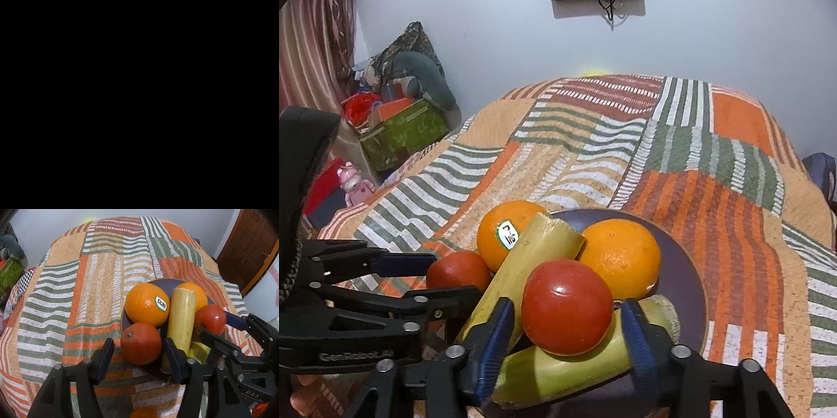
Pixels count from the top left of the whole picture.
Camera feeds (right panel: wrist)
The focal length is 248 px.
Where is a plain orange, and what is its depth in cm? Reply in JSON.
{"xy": [619, 256], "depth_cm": 14.9}
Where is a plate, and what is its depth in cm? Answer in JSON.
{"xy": [687, 275], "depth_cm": 16.3}
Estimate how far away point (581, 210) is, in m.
0.237
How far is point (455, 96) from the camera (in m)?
1.243
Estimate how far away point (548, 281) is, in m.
0.108
